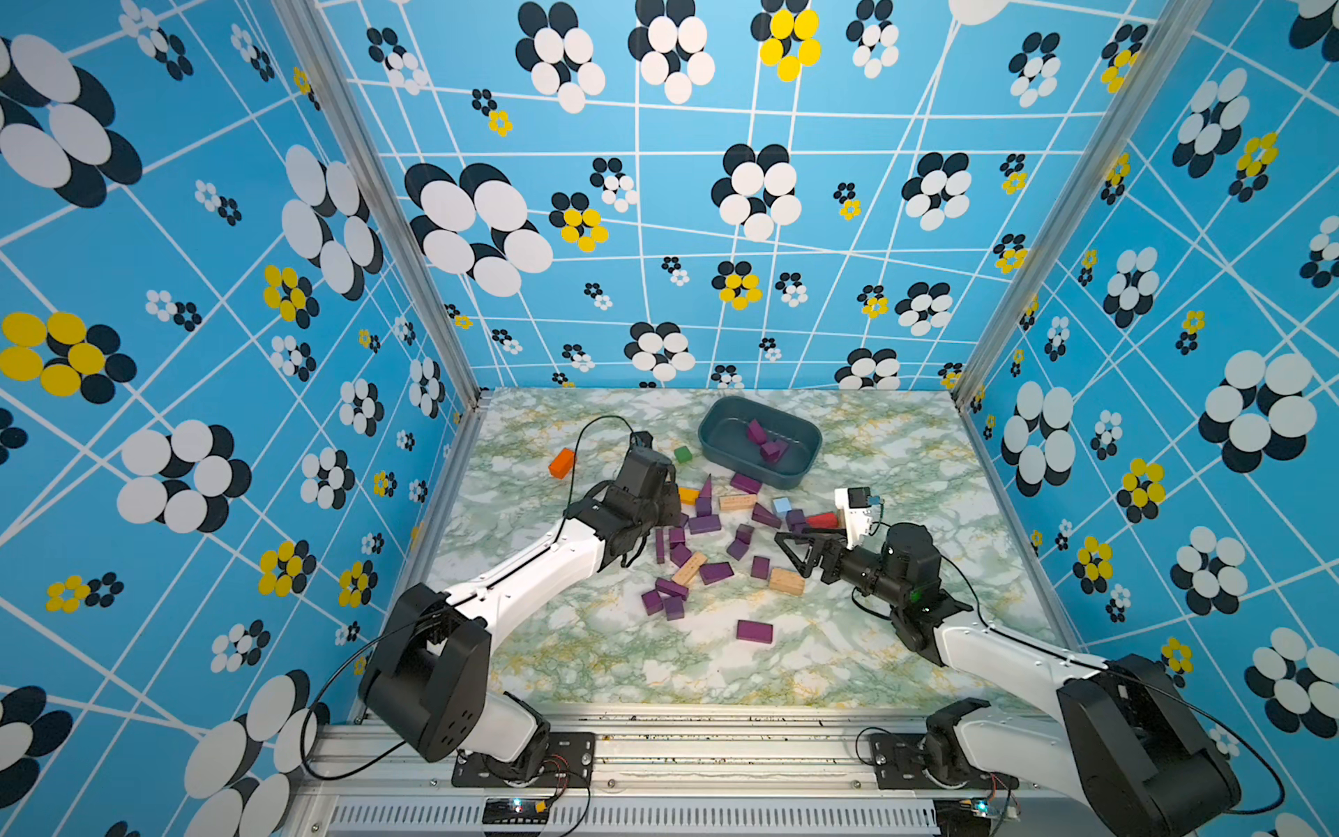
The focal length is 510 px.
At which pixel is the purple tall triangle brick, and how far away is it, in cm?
(704, 510), 100.8 cm
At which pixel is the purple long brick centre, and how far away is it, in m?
(711, 573), 0.925 m
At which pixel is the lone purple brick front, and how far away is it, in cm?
(760, 632), 86.9 cm
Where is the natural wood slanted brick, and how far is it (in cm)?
(683, 578), 92.6 cm
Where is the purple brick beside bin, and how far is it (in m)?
(741, 483), 1.063 m
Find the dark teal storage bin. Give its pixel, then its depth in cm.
(803, 437), 110.3 cm
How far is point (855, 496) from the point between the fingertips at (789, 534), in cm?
13.5
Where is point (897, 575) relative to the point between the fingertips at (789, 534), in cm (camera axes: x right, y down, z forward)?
11.4, 2.6, -15.4
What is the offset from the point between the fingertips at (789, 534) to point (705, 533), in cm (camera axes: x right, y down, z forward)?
-13.0, 2.7, 16.3
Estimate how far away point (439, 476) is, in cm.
113.2
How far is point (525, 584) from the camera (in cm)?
50.5
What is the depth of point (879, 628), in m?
0.88
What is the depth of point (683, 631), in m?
0.88
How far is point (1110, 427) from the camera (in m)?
0.84
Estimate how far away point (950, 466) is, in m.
1.10
